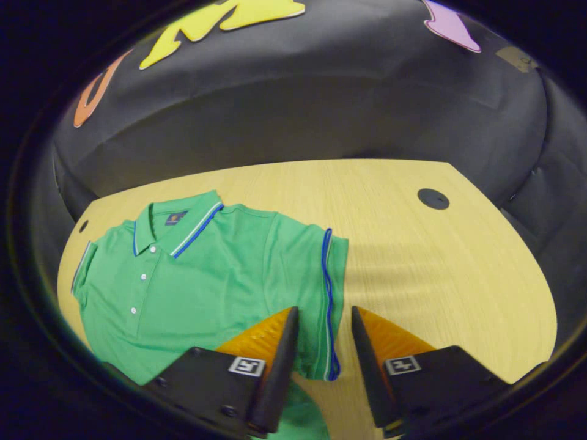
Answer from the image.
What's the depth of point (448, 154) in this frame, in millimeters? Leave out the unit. 315
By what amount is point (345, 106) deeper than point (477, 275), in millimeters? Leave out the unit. 144
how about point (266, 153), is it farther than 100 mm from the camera Yes.
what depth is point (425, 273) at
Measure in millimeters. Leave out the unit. 154
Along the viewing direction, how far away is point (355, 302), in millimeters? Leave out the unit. 147
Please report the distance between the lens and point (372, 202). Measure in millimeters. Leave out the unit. 251
